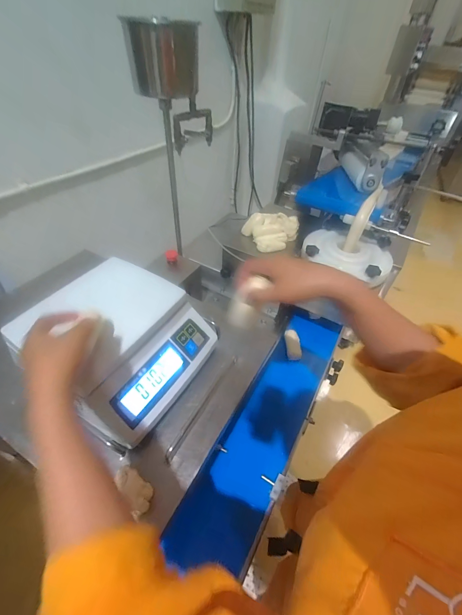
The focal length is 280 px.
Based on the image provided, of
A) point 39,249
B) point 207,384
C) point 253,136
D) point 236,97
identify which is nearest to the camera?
point 207,384

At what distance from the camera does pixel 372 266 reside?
784 millimetres

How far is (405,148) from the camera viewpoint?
1949 millimetres

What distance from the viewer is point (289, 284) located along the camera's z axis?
352 millimetres

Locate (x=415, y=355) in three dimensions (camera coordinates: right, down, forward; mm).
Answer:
(226, 59, 340)

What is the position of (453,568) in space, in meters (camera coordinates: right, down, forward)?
(0.116, 0.136, 0.144)

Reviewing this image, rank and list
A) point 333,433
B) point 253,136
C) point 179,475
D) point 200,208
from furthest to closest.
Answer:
1. point 200,208
2. point 253,136
3. point 333,433
4. point 179,475

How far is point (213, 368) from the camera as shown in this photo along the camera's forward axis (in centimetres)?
55.3

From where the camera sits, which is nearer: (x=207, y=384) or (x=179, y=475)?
(x=179, y=475)

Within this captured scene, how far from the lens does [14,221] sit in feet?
3.200

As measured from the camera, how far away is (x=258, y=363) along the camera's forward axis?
57.2 centimetres

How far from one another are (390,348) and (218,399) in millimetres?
295

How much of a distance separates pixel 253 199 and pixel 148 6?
124.9 cm

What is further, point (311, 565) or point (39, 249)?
point (39, 249)

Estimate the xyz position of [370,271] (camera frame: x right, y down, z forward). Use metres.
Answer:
(0.393, -0.101, 0.779)

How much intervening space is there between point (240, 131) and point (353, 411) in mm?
1860

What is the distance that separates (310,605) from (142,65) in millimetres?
780

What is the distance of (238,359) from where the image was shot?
1.797 ft

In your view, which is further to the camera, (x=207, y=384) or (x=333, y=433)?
(x=333, y=433)

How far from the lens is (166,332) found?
48.9 cm

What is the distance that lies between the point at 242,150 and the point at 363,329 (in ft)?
6.389

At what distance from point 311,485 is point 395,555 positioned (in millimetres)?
502

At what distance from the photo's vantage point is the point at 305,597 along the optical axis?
19.3 centimetres
